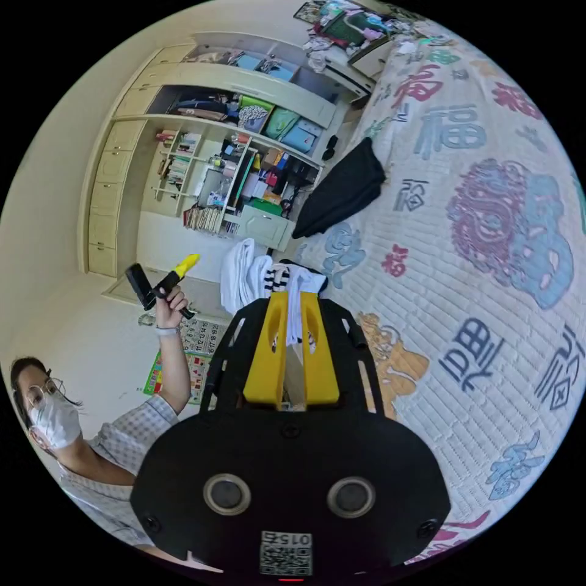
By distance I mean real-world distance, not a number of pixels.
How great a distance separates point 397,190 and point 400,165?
0.121 feet

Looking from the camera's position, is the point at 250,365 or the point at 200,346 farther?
the point at 200,346

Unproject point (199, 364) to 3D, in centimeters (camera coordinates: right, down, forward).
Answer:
(-83.6, 61.3, 137.7)

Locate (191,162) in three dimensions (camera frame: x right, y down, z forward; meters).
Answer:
(-1.313, -1.793, 1.619)

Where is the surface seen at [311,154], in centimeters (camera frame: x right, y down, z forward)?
(23.2, -166.5, 157.9)

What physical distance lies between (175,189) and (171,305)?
8.404ft

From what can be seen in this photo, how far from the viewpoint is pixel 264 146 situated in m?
1.469

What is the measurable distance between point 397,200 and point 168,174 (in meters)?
2.851

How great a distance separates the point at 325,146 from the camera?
1504 mm

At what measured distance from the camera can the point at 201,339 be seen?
1648 millimetres

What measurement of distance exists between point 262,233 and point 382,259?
6.848 ft

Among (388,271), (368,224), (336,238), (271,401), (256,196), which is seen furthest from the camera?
(256,196)

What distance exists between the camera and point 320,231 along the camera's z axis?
0.923 feet

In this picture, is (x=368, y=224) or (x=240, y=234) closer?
(x=368, y=224)

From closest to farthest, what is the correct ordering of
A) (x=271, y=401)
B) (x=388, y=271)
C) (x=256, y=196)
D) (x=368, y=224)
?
(x=271, y=401) < (x=388, y=271) < (x=368, y=224) < (x=256, y=196)

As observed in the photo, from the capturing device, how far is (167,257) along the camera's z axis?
2310 mm

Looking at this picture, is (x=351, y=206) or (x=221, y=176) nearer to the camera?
(x=351, y=206)

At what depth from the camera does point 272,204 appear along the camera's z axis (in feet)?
6.572

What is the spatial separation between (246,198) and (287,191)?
0.561 meters

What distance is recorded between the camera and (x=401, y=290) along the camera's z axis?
0.391 ft

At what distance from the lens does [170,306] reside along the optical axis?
337mm

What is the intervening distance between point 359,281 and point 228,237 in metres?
2.351

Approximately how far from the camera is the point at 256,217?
1915 mm
